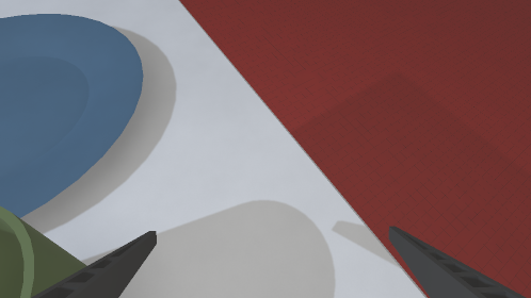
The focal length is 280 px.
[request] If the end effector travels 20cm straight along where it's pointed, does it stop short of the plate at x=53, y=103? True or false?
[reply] False
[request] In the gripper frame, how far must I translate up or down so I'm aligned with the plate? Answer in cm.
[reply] 5.7 up
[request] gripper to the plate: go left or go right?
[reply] left
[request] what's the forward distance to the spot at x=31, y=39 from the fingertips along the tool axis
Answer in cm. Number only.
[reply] 16.1
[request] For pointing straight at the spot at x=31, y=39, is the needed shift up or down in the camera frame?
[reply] up
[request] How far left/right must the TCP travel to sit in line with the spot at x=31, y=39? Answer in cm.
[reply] 23.1 to the left
